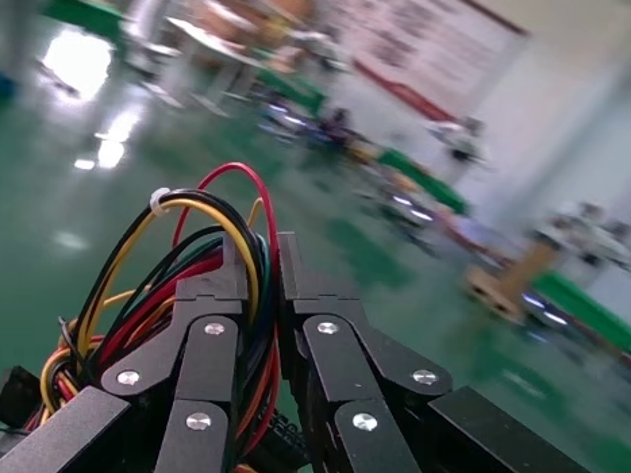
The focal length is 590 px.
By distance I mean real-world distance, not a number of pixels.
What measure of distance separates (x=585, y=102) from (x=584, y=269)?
1.423 meters

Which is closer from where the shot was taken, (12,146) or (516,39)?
(12,146)

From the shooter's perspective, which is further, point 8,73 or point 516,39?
point 516,39

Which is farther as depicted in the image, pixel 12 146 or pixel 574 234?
pixel 574 234

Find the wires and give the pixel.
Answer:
(214, 231)

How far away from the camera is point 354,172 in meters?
5.480

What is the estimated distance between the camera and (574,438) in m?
3.700

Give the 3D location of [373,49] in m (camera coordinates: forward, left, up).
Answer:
(5.427, -0.493, 1.671)

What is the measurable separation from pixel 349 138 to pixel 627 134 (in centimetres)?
224.1

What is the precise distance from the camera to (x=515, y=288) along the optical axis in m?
5.042

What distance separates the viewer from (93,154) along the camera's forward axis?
290.2 centimetres

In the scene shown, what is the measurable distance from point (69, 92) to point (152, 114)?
606 millimetres

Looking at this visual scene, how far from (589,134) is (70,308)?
15.484 feet

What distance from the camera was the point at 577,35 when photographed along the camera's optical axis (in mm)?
5156

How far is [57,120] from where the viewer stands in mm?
2962

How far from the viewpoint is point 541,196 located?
18.047 feet

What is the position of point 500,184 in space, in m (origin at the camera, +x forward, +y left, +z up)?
(5.546, -1.604, 0.459)

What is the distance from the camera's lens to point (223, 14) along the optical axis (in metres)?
5.008
